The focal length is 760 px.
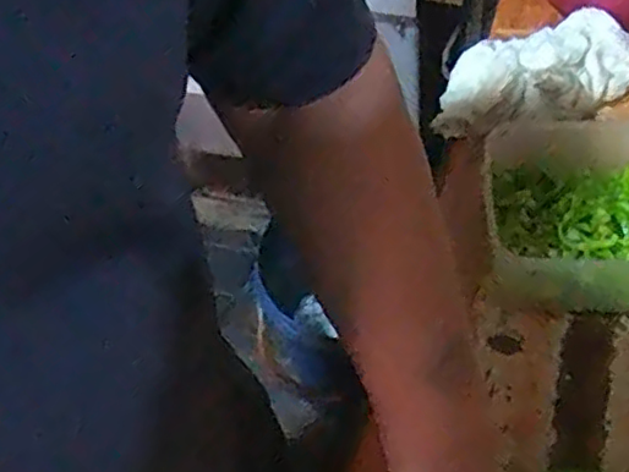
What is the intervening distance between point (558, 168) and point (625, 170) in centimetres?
5.8

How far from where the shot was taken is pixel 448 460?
1.220ft

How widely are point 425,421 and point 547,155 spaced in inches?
12.49

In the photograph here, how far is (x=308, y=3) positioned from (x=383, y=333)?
16.5cm

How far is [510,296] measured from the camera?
0.566 metres

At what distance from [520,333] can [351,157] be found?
249 mm

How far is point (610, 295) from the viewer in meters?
0.539

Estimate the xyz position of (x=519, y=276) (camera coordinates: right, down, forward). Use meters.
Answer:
(0.158, 0.032, 0.566)

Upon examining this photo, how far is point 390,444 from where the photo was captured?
1.270ft

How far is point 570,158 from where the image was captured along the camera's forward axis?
62.1 cm

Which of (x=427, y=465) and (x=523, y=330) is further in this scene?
(x=523, y=330)

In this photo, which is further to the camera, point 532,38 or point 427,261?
point 532,38

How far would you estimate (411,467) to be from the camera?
1.245 ft

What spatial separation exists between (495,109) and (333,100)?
13.62 inches

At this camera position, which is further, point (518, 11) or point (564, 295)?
point (518, 11)

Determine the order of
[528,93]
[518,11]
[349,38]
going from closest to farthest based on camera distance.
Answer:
[349,38]
[528,93]
[518,11]

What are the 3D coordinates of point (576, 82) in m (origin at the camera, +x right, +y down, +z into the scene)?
(0.241, -0.141, 0.668)

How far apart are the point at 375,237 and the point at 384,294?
2.9 cm

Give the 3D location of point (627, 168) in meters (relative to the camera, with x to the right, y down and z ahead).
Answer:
(0.264, -0.057, 0.607)

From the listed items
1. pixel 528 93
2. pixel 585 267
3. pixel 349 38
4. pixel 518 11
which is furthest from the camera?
pixel 518 11

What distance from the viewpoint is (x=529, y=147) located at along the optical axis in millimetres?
619

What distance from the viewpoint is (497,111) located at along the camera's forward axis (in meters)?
0.680

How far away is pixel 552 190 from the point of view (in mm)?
587
